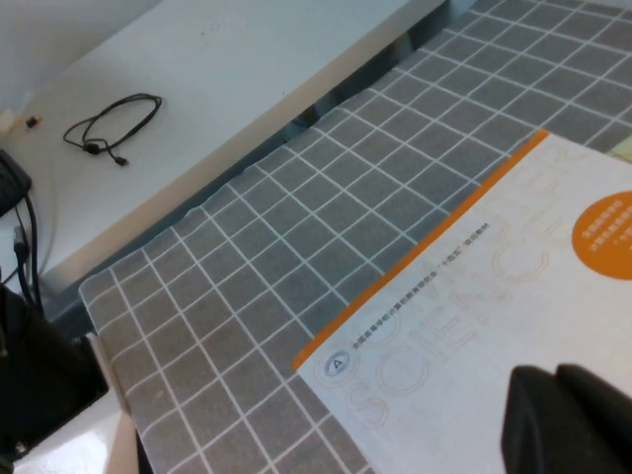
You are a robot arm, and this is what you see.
Distance of the surface at x=346, y=368 from the lens (centimetres)?
Answer: 29.4 cm
Work out how far the surface at x=151, y=386 is from the camera's viewpoint. Use centimetres.
Answer: 51.9 cm
how far away is the surface at x=40, y=354 from the camera in this shot
Use centimetres.
Answer: 47.8 cm
I need to know: is the surface at x=469, y=17 over 170 cm from the camera?
Answer: no
